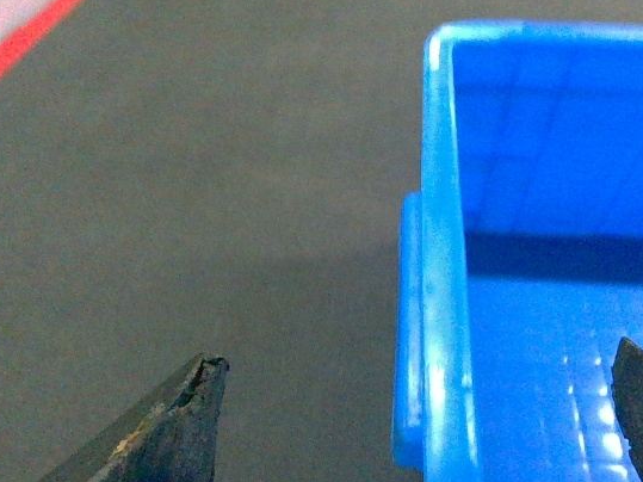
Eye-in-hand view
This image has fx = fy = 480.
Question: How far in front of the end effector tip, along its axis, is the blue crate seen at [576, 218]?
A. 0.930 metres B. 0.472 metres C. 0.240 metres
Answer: C.

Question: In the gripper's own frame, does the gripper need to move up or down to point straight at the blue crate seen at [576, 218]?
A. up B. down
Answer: B.

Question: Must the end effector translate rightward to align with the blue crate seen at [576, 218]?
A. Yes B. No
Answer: A.

